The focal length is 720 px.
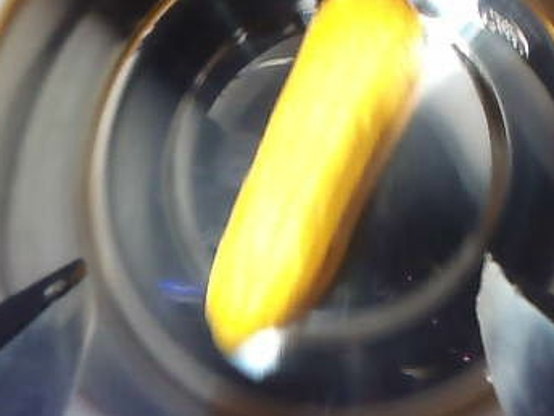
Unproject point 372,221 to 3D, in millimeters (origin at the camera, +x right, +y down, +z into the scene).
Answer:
(37, 5, 282)

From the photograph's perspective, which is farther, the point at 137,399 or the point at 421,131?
the point at 421,131

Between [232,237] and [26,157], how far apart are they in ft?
0.265

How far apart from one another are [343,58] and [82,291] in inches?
6.12

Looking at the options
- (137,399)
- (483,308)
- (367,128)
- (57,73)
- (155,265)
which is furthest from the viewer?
(155,265)

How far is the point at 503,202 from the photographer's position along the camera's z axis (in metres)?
0.272

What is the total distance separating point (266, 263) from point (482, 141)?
104 mm

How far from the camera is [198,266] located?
0.294 meters

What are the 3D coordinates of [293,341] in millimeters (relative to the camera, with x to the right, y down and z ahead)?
(6, 46, 257)

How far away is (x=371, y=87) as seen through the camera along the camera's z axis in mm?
236

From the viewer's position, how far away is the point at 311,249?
0.234m

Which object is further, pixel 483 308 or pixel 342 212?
pixel 342 212

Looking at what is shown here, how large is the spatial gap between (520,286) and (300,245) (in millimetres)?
137

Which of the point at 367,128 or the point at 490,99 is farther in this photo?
the point at 490,99

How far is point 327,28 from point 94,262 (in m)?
0.129

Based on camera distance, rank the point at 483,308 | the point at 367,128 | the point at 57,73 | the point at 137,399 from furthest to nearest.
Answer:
1. the point at 57,73
2. the point at 367,128
3. the point at 483,308
4. the point at 137,399

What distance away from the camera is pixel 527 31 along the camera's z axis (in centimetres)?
26.0

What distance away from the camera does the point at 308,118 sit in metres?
0.236

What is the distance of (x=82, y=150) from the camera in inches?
11.27

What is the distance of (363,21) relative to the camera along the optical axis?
23.8cm

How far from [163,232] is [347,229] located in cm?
8.3

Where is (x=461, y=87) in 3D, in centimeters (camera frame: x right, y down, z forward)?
(7.3, -4.8, 28.4)

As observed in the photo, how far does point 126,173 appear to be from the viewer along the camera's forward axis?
11.69 inches
